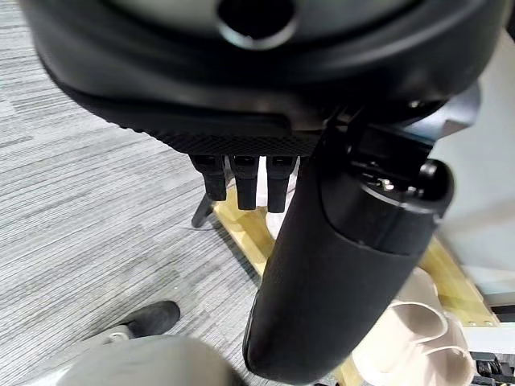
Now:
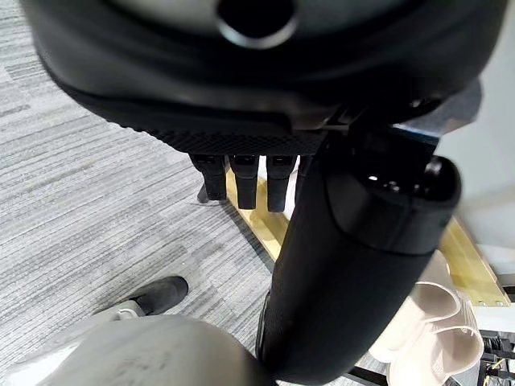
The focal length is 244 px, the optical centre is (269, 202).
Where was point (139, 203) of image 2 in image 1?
[134, 228]
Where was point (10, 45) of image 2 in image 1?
[16, 82]
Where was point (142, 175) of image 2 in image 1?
[137, 201]
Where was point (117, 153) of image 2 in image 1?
[115, 181]
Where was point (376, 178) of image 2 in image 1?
on the gripper
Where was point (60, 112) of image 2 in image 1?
[61, 142]
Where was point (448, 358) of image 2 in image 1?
[441, 380]
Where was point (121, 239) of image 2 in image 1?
[115, 264]
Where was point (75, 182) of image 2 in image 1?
[71, 208]
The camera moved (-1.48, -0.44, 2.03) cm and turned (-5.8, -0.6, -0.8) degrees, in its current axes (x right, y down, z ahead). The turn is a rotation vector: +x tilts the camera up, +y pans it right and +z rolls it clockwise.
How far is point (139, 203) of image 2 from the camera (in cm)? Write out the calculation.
Match in image 1: (134, 228)
Lens distortion: small
Without the rotation = (134, 228) rotated by (5.8, 0.6, 0.8) degrees = (138, 201)
Parallax in y = 201 - 203 = -2 px, too small to triangulate
Depth ≈ 56.1 cm
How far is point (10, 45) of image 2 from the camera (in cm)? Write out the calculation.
Match in image 1: (16, 82)
Lens distortion: too large to triangulate
Depth ≈ 52.4 cm
